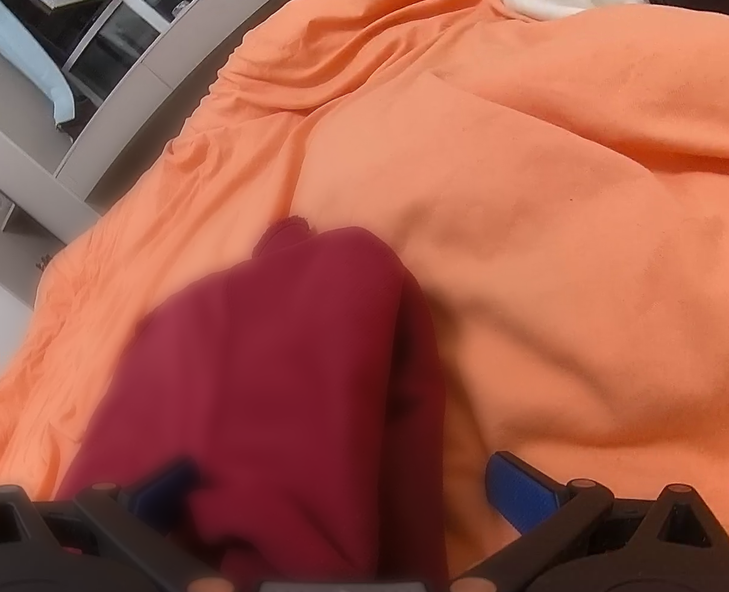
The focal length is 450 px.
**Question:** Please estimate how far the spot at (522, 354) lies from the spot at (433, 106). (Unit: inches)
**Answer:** 5.3

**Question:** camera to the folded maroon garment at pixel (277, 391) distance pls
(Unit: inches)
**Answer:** 5.1

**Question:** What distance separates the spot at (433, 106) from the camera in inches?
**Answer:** 8.3

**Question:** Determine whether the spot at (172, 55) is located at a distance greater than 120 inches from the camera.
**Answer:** Nope.

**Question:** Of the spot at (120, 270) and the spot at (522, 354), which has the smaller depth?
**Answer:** spot at (522, 354)

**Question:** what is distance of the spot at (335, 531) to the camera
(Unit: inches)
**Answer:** 3.5

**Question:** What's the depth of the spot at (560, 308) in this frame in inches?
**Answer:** 5.3

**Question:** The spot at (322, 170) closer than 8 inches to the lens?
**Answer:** Nope.

